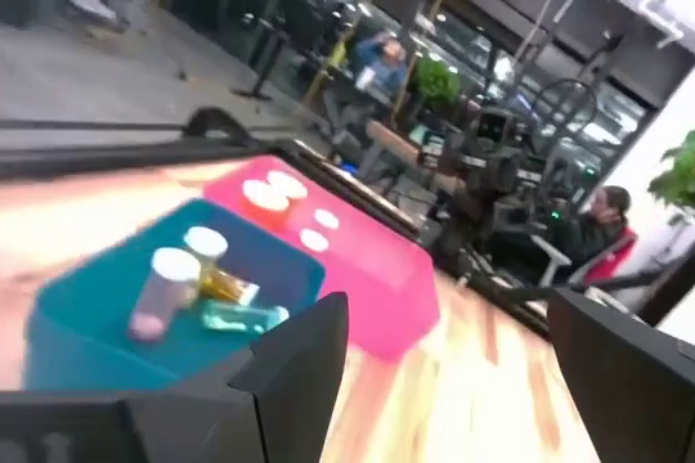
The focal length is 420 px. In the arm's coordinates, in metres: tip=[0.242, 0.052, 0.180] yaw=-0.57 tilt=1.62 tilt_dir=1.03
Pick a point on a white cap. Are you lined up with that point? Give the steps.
White cap: pixel (205, 239)
Spot straight below the gripper: below the picture
Offset right in the picture ~ -0.110 m
Offset up in the picture ~ 0.186 m
Picture right, in the arm's axes = (cos(yaw), sin(yaw)) = (cos(-0.57), sin(-0.57)) = (0.842, -0.540)
Picture up, in the arm's axes = (-sin(yaw), cos(yaw)) = (0.540, 0.842)
Move = offset right * picture right + offset up * picture up = -0.110 * (0.842, -0.540) + 0.186 * (0.540, 0.842) = (0.008, 0.216) m
New position = tip + move = (0.242, 0.052) + (0.008, 0.216) = (0.250, 0.268) m
Distance to move = sqrt(0.008**2 + 0.216**2) = 0.216 m
Lined up (within 0.02 m)? 0.216 >= 0.02, so no
